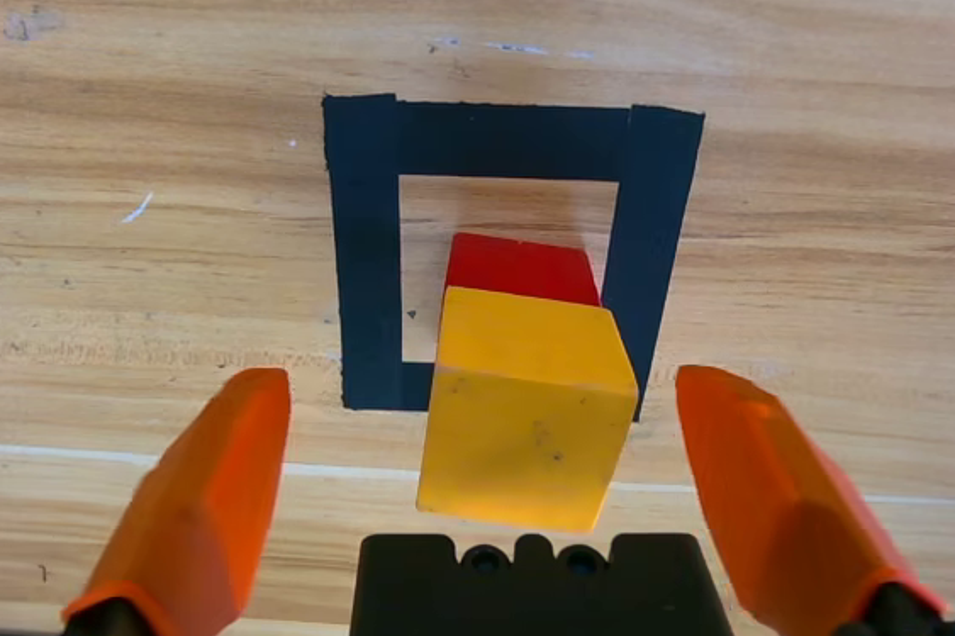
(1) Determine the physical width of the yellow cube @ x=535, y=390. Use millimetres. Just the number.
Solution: 40
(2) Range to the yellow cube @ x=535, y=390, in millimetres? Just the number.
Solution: 130
